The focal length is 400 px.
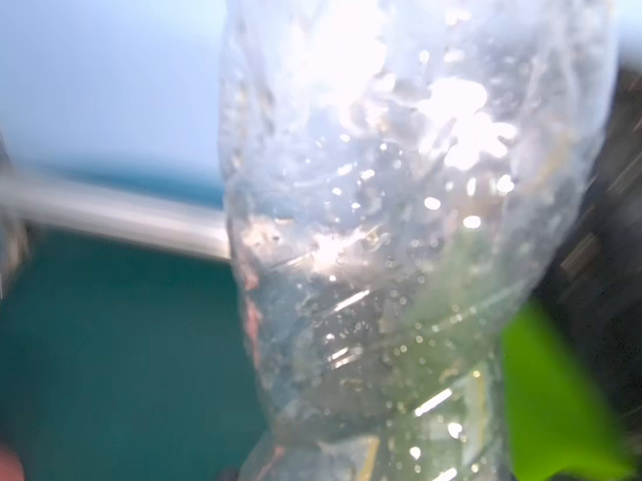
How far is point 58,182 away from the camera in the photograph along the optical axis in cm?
46.0

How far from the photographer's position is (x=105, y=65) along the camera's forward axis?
1.254 feet

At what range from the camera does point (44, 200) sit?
0.451m

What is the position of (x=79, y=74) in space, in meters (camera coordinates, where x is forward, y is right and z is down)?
(0.392, -0.224, -0.144)

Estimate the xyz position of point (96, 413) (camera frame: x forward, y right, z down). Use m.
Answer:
(0.409, -0.219, 0.160)

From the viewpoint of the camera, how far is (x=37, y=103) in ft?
1.382

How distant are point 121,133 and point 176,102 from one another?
79 millimetres

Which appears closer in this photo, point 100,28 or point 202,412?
point 100,28

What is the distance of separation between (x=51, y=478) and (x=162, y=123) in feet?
1.069

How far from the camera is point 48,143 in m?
0.457

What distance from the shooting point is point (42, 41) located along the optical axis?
0.365 metres

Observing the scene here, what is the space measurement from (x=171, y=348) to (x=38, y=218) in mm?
194

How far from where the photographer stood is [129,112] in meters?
0.421

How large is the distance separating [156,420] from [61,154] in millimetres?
290

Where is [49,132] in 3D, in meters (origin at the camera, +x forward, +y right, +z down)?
(0.447, -0.286, -0.106)

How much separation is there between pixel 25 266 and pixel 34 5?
0.895 feet

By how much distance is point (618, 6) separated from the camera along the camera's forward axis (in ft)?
0.967

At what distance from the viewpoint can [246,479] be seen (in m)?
0.084

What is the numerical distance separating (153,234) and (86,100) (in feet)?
0.463
